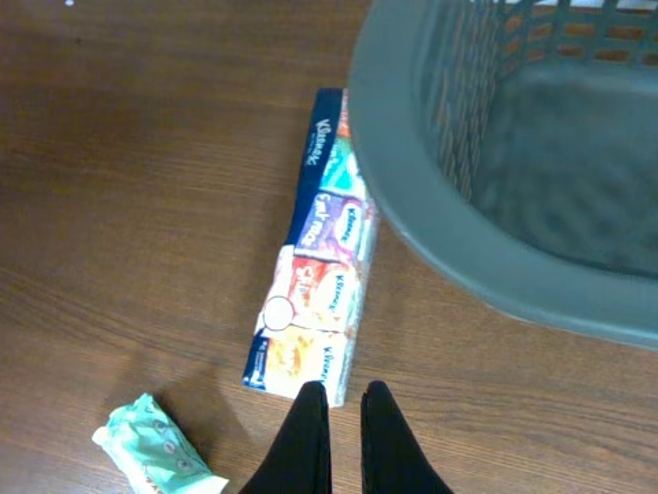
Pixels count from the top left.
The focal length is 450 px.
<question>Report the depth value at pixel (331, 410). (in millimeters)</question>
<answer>373 mm.</answer>
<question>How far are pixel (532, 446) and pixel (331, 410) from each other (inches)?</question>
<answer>6.4 in.</answer>
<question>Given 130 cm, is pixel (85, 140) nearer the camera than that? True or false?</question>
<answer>True.</answer>
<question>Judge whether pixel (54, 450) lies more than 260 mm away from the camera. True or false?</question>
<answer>True.</answer>
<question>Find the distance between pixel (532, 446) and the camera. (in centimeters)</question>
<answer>32.9 cm.</answer>
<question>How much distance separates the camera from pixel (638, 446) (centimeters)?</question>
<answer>31.2 cm.</answer>
